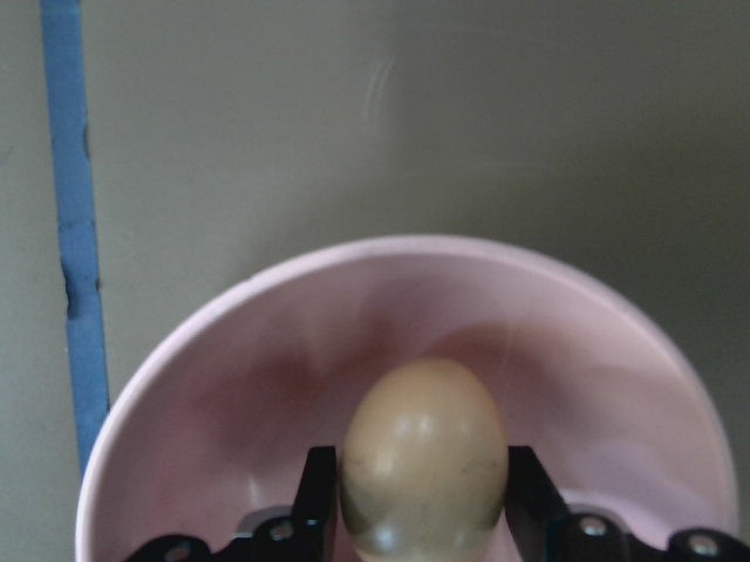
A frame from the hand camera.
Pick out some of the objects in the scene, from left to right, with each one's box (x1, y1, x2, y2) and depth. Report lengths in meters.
- blue tape strip: [40, 0, 109, 471], 0.137 m
- pink bowl: [76, 237, 737, 562], 0.131 m

